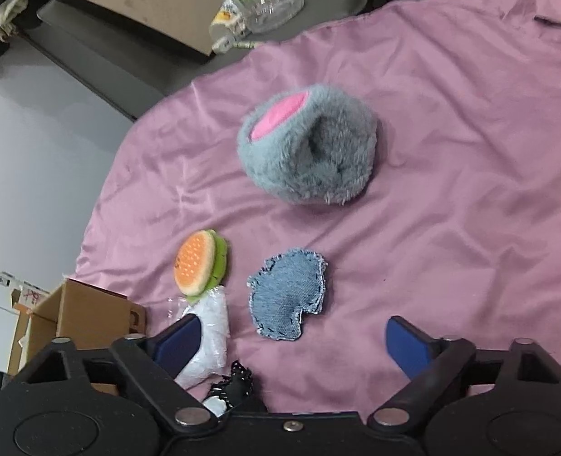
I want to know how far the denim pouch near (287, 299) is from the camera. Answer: Roughly 21.0 cm
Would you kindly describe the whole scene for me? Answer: A wrinkled pinkish-purple cloth is spread out, with a fuzzy grey item, a burger-shaped toy, a frayed piece of denim and a whitish plastic-looking packet on it. A cardboard box stands at the left, and a clear bottle-like item is visible near the top. Parts of a black gripper with blue pads reach in from the bottom of the view.
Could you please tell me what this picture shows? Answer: It shows several small objects, including a fuzzy grey item and a toy burger, on a wrinkled pinkish-purple cloth, with a black and blue gripper at the bottom edge.
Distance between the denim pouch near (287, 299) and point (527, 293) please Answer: Roughly 14.2 cm
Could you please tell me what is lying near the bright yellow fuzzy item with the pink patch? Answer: The fuzzy item with the pink patch is actually grey, and a piece of blue denim lies near it.
